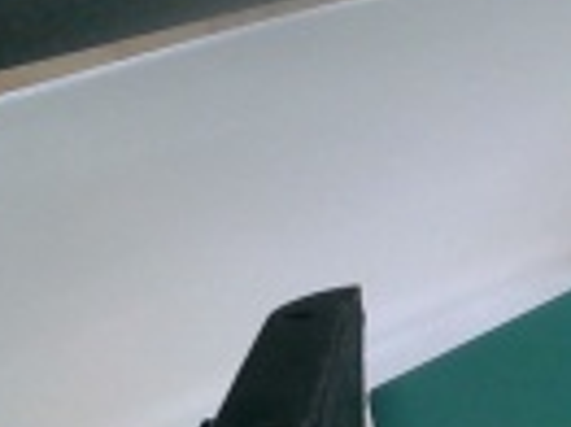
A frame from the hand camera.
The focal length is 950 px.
estimated depth of the white plastic tub located at (x=58, y=228): 23.2 cm
depth of the spot at (x=119, y=98): 21.8 cm
depth to the spot at (x=512, y=15): 26.7 cm
dist the white plastic tub located at (x=58, y=228) to the spot at (x=119, y=98): 3.6 cm
range the spot at (x=525, y=246) to the spot at (x=111, y=102): 19.0 cm
the spot at (x=525, y=246) range from camera: 35.3 cm
camera depth of the spot at (x=111, y=102): 21.7 cm
depth at the spot at (x=538, y=41): 28.1 cm
